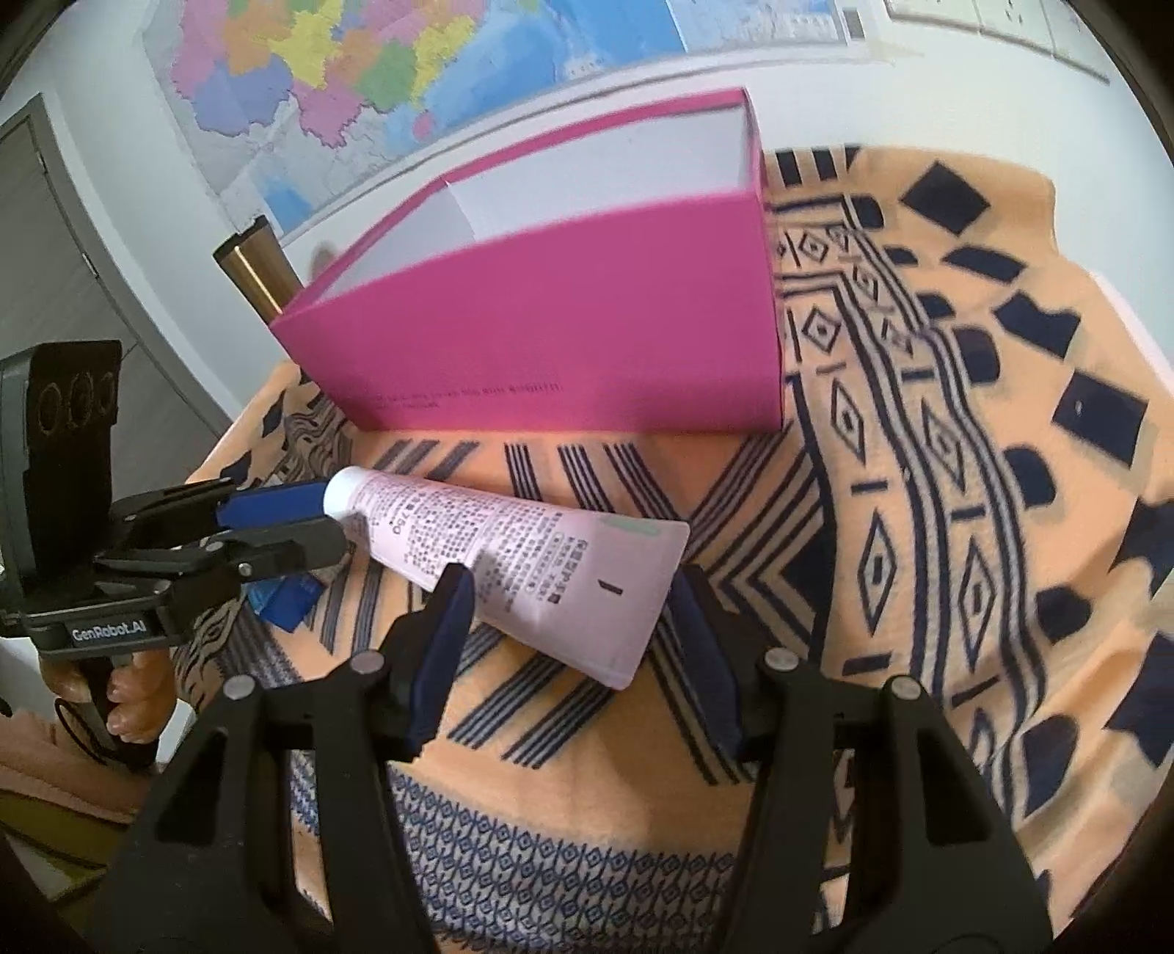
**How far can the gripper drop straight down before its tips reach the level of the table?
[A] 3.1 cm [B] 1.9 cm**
A

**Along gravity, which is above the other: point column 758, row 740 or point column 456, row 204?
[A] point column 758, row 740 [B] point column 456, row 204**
B

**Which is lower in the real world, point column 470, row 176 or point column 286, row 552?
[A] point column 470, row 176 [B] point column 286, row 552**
B

